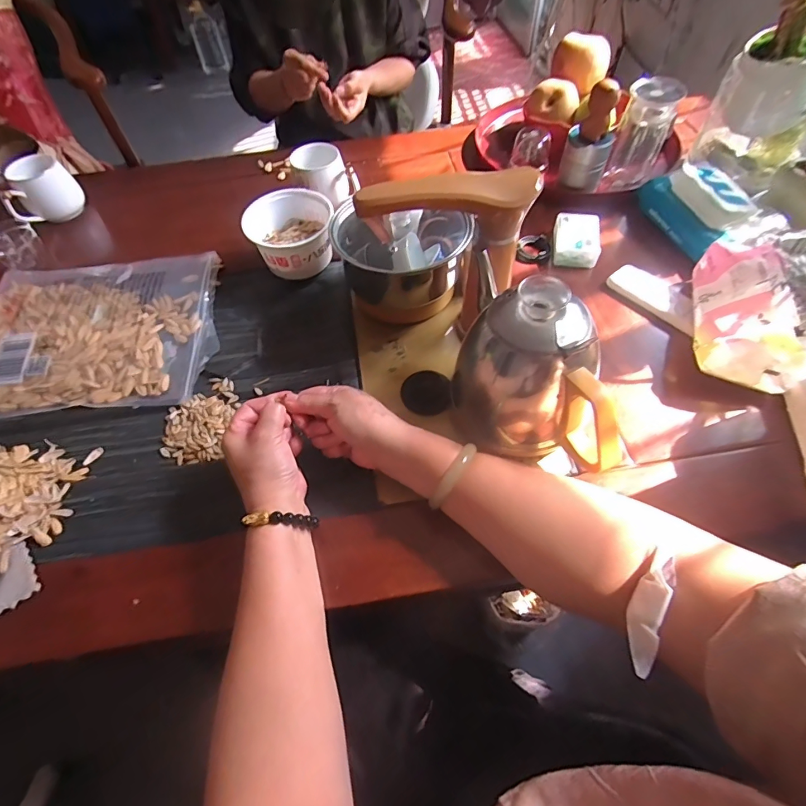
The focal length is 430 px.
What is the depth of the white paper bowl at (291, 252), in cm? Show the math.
Opposite edges: (241, 216), (332, 216)
True size ~ 12.3 cm
Size in pixels = 332 - 241 = 91 px
Depth = focal length * true size / size in pixels = 430 * 12.3 / 91 = 58.1 cm
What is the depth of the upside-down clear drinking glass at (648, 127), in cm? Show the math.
Opposite edges: (663, 76), (627, 191)
True size ~ 17.5 cm
Size in pixels = sqrt((663 - 627)**2 + (191 - 76)**2) = 121 px
Depth = focal length * true size / size in pixels = 430 * 17.5 / 121 = 62.2 cm
